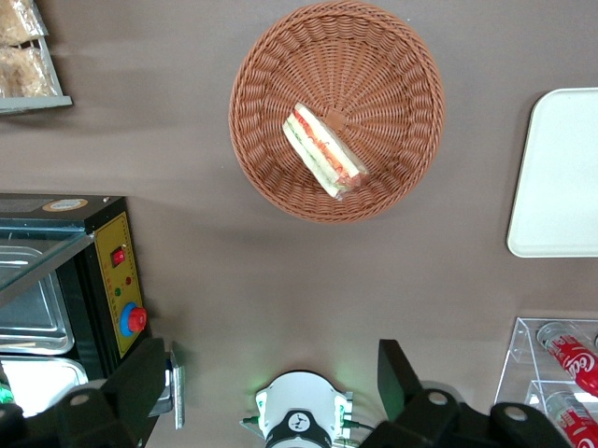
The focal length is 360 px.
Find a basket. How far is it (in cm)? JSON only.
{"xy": [343, 58], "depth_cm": 50.6}
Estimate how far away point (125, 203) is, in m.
0.613
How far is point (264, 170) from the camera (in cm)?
55.2
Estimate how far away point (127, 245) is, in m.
0.611
